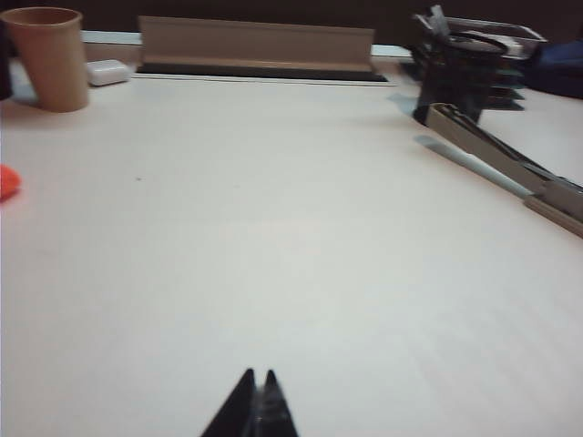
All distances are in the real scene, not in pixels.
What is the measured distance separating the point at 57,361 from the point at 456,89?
48.4 centimetres

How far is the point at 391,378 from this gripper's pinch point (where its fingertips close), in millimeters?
163

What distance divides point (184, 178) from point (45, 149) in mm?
143

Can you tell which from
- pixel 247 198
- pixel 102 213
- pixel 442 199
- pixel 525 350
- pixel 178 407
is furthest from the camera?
pixel 442 199

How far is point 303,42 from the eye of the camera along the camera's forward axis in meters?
0.66

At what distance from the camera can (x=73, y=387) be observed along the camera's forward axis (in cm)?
21.6

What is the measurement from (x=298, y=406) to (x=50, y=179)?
29.1 centimetres

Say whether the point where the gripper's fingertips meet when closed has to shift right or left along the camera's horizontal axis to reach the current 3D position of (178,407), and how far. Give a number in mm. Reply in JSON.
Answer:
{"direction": "left", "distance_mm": 52}

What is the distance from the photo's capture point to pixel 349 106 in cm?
55.1

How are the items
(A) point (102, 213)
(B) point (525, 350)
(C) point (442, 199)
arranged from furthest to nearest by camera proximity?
(C) point (442, 199), (A) point (102, 213), (B) point (525, 350)

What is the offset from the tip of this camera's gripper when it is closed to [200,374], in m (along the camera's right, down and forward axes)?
(-0.045, 0.047, 0.133)

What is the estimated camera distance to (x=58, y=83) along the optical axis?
1.462ft

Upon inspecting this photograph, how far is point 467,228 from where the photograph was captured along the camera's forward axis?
35.6cm

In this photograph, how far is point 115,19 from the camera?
65.7 cm

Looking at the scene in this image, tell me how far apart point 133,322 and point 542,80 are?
27.81 inches

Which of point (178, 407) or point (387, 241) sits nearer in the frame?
point (178, 407)

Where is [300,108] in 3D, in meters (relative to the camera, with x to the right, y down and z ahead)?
(0.001, -0.143, 0.534)

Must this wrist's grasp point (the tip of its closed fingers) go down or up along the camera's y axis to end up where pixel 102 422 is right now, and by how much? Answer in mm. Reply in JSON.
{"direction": "down", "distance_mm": 62}

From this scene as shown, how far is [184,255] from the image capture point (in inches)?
11.84

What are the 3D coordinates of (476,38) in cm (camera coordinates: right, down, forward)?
(22.2, -22.6, 51.9)

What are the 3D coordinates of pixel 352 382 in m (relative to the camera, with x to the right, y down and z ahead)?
(0.029, 0.091, 0.231)

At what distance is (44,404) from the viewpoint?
0.21m

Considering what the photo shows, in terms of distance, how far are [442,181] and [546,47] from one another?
456mm

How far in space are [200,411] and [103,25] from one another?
2.170 feet

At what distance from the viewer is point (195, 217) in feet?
1.11

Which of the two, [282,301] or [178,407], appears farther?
[282,301]

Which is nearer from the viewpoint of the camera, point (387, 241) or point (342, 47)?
point (387, 241)
